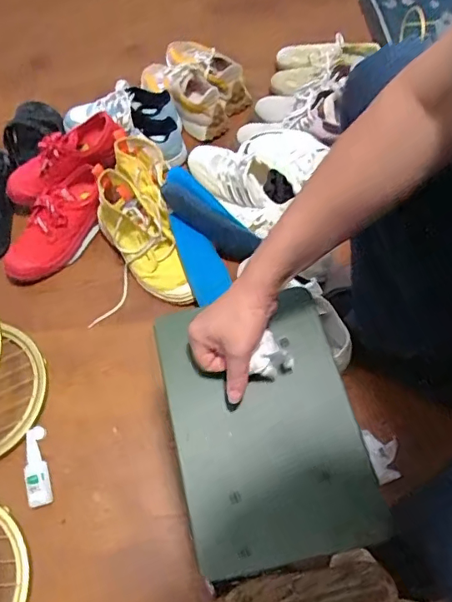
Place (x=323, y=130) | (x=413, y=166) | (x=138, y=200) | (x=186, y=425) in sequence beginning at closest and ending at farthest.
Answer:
(x=413, y=166) < (x=186, y=425) < (x=138, y=200) < (x=323, y=130)

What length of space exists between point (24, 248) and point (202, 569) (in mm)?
635

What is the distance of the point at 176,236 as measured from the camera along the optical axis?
87.5 centimetres

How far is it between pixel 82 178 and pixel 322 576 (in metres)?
0.777

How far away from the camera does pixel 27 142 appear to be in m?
1.009

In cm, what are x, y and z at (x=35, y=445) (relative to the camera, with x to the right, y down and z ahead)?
(-30.9, 23.6, 77.1)

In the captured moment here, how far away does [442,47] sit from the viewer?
0.386 meters

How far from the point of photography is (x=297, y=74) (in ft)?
3.545

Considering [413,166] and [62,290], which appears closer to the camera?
[413,166]

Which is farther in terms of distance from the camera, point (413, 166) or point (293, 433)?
point (293, 433)

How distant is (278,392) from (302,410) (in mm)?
33

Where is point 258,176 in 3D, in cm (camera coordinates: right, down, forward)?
(5.7, -22.0, 87.1)

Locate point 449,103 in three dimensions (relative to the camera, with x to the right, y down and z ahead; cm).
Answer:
(17.1, -15.2, 39.0)

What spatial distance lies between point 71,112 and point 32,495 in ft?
2.485

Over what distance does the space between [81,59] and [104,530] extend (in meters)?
1.046

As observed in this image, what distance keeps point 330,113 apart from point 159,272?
423 mm

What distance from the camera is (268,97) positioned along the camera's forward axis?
3.388 ft

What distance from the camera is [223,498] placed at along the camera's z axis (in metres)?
0.509

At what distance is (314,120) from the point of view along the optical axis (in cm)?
90.7

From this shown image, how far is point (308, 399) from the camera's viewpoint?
0.558 meters

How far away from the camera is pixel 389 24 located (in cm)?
122.6

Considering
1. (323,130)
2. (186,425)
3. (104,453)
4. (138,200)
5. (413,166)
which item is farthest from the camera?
(323,130)

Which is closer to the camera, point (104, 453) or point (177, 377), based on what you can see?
point (177, 377)
